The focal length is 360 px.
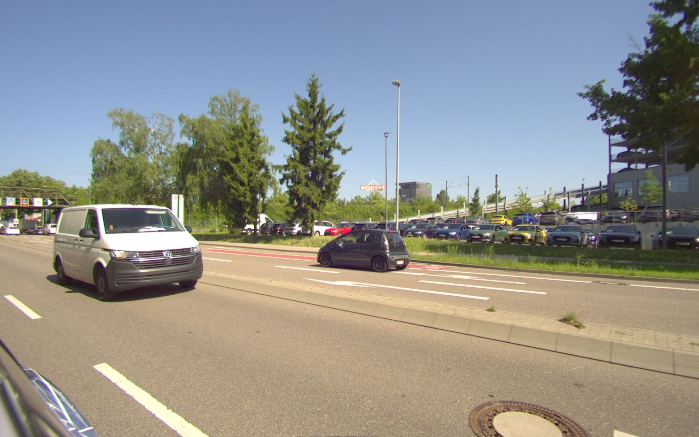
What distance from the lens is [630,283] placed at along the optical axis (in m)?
10.1

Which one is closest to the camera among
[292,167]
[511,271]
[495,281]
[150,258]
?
[150,258]

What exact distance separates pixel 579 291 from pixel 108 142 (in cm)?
5968

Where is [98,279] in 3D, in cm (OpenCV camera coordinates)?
(-509, 125, 753)

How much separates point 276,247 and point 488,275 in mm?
19775

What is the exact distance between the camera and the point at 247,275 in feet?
35.7

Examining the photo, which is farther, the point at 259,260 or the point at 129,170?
the point at 129,170

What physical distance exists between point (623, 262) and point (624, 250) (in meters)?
5.13

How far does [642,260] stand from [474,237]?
984cm

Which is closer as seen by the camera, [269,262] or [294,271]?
[294,271]

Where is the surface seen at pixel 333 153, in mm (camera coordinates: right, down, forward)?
(-866, -5092, 29886)

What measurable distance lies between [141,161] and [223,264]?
44402 mm

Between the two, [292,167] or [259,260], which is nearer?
[259,260]

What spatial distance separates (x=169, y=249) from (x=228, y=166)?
26.5 meters

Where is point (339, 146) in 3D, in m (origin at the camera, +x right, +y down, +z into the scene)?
(-0.37, -5.57, 29.58)

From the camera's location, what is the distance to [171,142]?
56.0 metres

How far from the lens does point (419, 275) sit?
11694mm

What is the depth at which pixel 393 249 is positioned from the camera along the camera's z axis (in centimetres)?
1159

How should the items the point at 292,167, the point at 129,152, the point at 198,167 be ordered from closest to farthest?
the point at 292,167
the point at 198,167
the point at 129,152

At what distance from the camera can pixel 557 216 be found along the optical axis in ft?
115

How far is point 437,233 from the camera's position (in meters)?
27.0

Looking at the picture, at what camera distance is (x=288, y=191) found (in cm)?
3052

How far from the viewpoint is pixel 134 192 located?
5025cm
